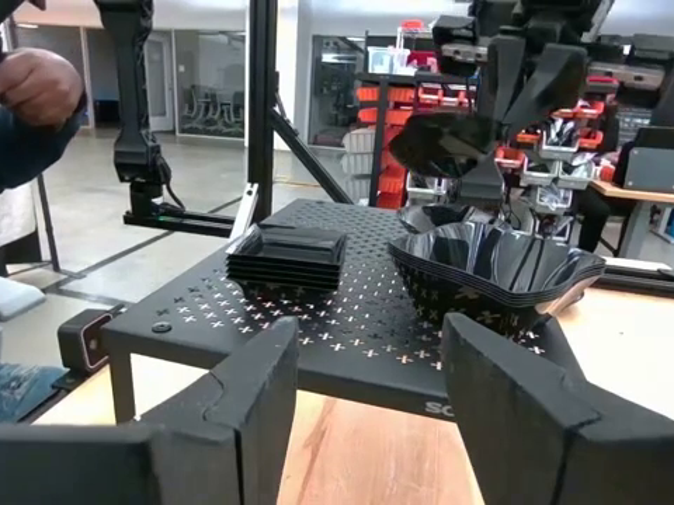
Estimate depth: the surface at x=567, y=118. Round it.

About 2.16m

Which has the larger distance to the camera, the surface at x=315, y=348 or the surface at x=372, y=61?

The surface at x=372, y=61

Depth reading at the surface at x=0, y=230? Round it.

About 2.22m

